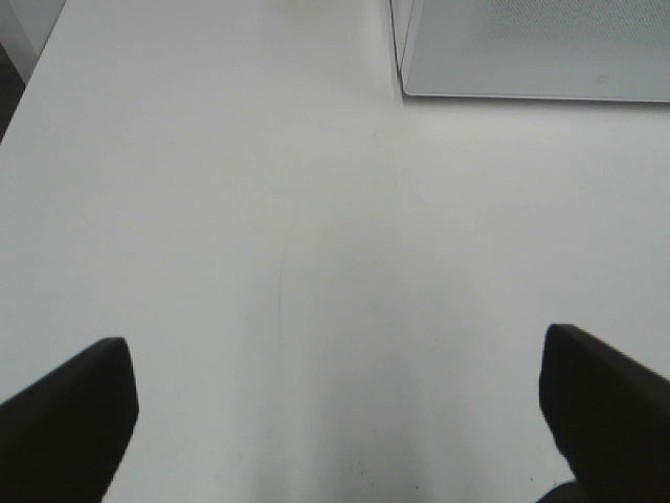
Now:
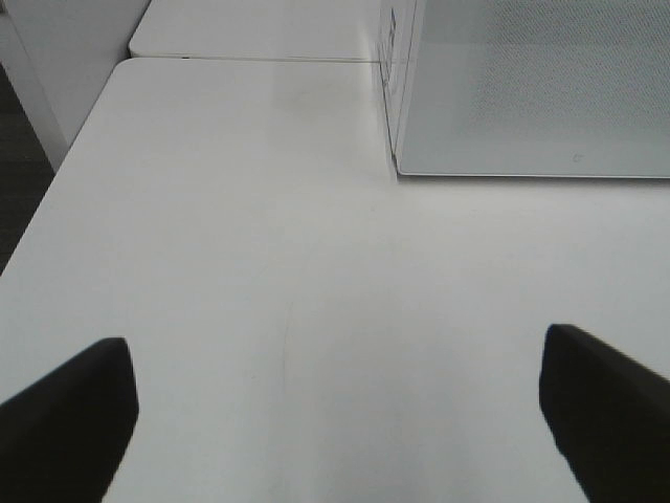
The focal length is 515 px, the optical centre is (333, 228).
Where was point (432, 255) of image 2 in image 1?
[437, 186]
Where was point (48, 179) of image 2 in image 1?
[18, 92]
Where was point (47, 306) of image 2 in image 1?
[23, 236]
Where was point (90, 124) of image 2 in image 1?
[60, 28]
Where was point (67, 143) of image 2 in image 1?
[35, 50]
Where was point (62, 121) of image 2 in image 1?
[27, 25]
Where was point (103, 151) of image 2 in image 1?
[75, 61]
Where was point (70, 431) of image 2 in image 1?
on the gripper
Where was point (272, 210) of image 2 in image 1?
[265, 132]
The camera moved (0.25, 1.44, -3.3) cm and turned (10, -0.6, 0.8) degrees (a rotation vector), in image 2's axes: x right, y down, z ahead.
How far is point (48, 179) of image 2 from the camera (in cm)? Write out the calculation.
Same point in image 1: (18, 92)
Lens distortion: small
Corrected for the turn = (18, 92) rotated by (-10, 0.6, -0.8) degrees = (33, 190)
Disparity in x = 33 − 48 = -15 px
Pixels from centre = 33 − 333 = -300 px
Depth = (focal length × move right − pixels from centre × move ahead) ÷ disparity = (515 × 0.25 − (-300) × (-3.3)) ÷ (-15) = (128.75 − 990) ÷ (-15) = -861.25 ÷ (-15) = 57.4 cm
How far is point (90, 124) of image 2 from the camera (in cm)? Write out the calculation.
Same point in image 1: (60, 28)
Lens distortion: small
Corrected for the turn = (60, 28) rotated by (-10, 0.6, -0.8) degrees = (78, 130)
Disparity in x = 78 − 90 = -12 px
Pixels from centre = 78 − 333 = -255 px
Depth = (focal length × move right − pixels from centre × move ahead) ÷ disparity = (515 × 0.25 − (-255) × (-3.3)) ÷ (-12) = (128.75 − 841.5) ÷ (-12) = -712.75 ÷ (-12) = 59.4 cm
